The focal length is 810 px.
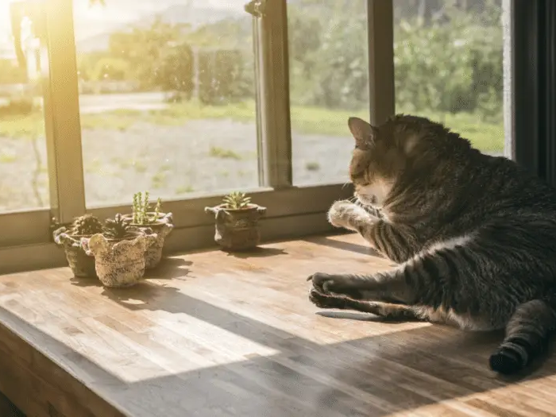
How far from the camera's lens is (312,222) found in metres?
3.41

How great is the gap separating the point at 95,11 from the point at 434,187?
1.41 metres

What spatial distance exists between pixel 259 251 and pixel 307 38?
95 centimetres

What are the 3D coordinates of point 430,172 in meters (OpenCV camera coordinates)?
(0.45, -0.11, 2.39)

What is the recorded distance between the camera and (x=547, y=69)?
384 centimetres

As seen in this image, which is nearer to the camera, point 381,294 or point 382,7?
point 381,294

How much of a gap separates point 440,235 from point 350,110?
4.43 feet

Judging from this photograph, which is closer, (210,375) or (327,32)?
(210,375)

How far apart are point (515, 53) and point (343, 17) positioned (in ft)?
3.14

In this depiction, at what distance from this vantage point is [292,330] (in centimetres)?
202

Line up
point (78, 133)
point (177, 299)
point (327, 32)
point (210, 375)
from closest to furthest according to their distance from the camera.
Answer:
point (210, 375)
point (177, 299)
point (78, 133)
point (327, 32)

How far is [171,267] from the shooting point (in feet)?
9.25

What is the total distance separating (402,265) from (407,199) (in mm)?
427

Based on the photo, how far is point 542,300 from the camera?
1.91 m

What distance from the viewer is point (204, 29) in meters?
3.15

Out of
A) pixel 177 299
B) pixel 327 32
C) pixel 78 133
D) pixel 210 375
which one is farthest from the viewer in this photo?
pixel 327 32

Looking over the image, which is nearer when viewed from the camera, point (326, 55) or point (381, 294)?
point (381, 294)

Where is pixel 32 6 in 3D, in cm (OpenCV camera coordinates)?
(-85, -70, 282)

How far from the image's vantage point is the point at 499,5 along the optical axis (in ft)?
12.8

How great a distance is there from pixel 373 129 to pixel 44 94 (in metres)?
1.16

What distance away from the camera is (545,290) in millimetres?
1933

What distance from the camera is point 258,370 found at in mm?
1732

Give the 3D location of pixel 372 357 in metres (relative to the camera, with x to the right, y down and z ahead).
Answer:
(0.21, 0.33, 1.80)
